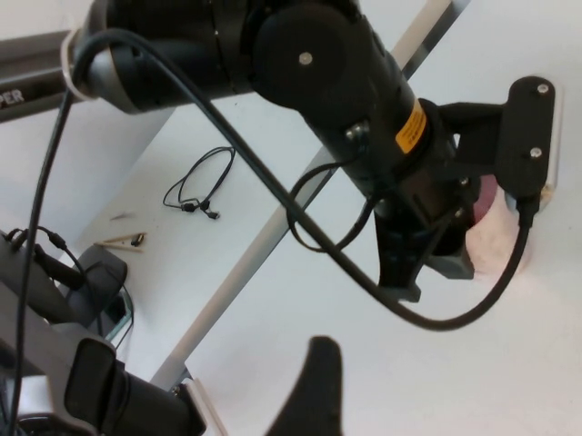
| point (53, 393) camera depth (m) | 0.475 |
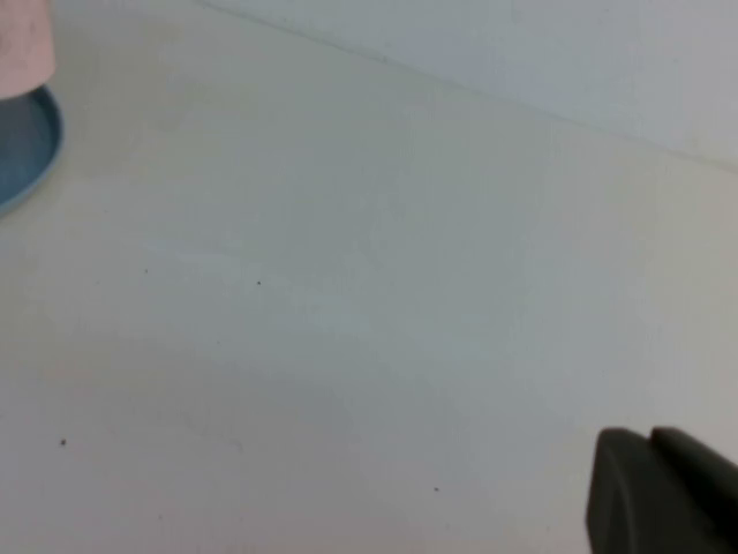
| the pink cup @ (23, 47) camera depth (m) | 0.280 |
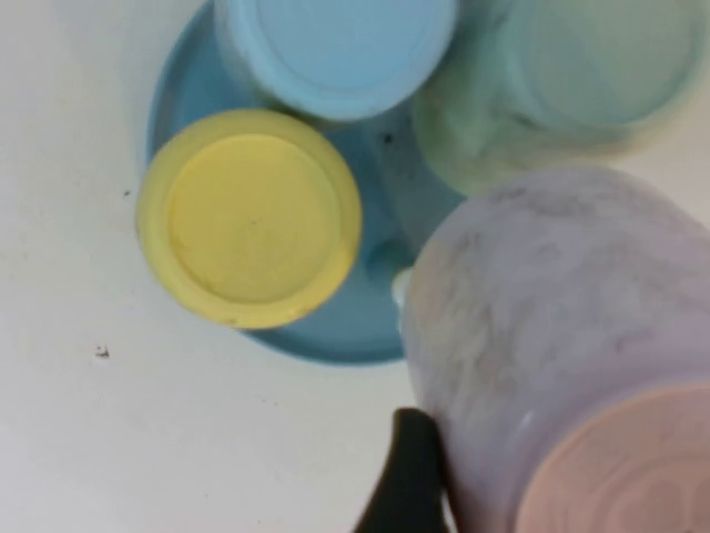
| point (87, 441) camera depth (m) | 0.333 |
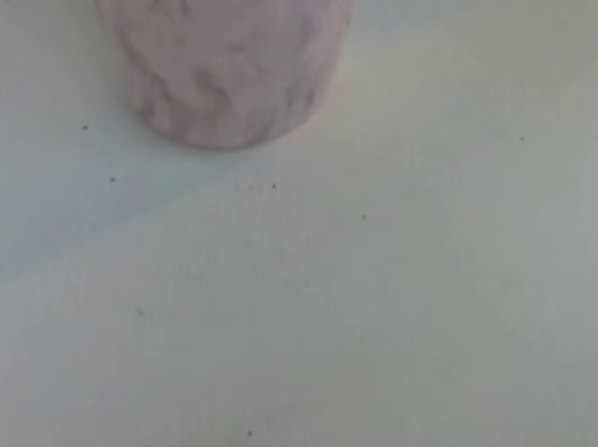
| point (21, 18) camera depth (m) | 0.346 |
